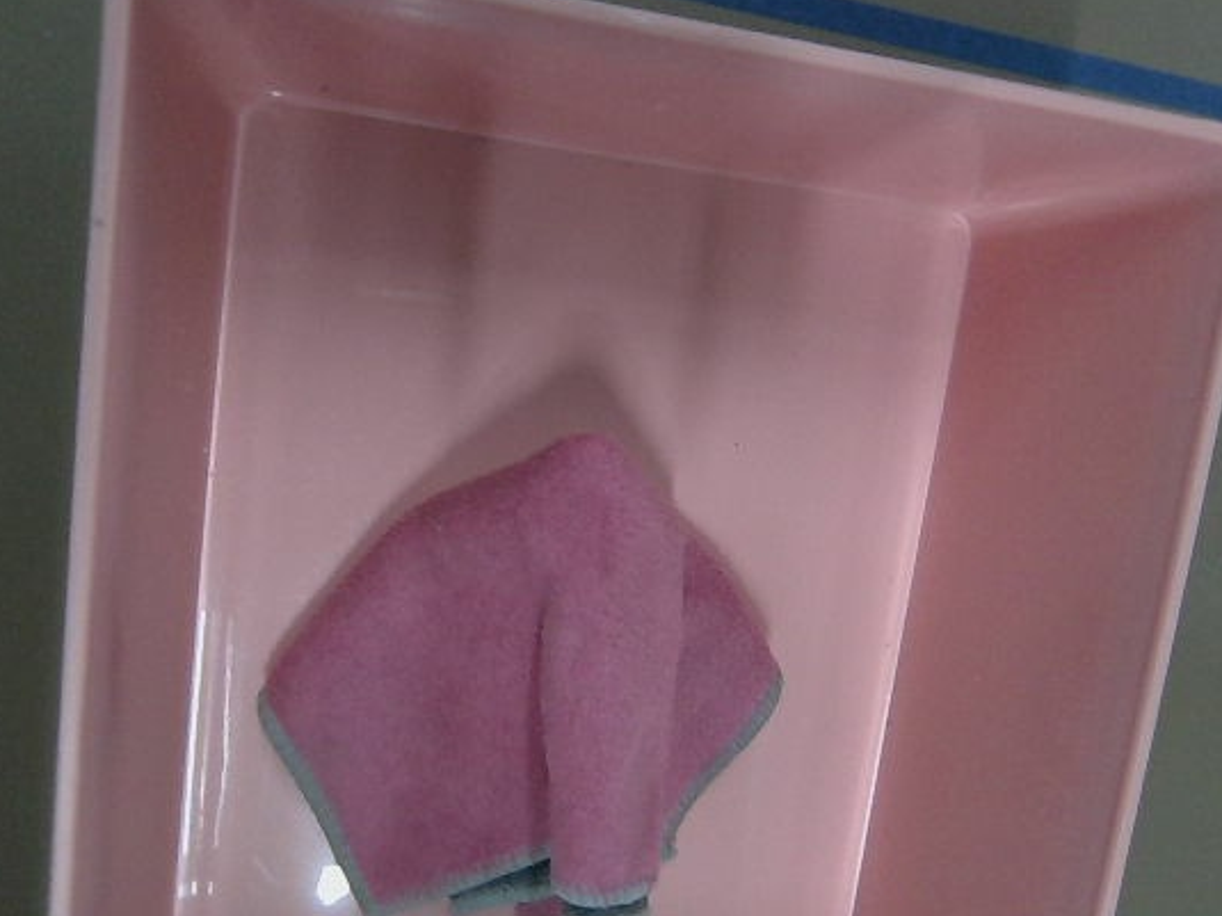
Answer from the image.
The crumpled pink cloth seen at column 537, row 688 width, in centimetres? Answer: Close to 14.4 centimetres.
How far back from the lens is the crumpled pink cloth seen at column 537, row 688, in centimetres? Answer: It's roughly 29.4 centimetres from the lens.
